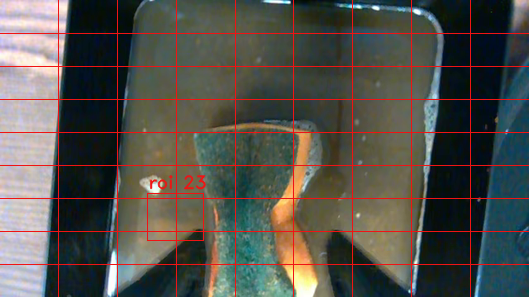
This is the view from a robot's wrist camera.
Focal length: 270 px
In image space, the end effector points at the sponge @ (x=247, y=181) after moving up.
